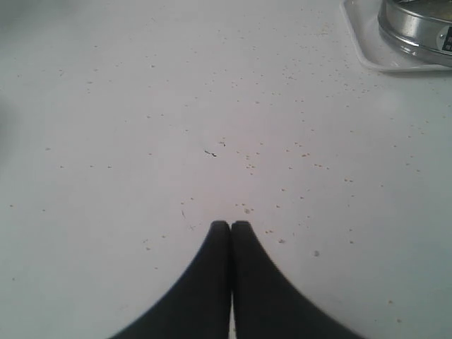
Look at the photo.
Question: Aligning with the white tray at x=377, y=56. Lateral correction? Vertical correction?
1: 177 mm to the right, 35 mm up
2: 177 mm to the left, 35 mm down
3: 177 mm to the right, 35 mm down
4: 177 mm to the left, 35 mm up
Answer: 1

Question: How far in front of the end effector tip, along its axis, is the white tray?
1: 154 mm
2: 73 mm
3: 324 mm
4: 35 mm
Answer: 3

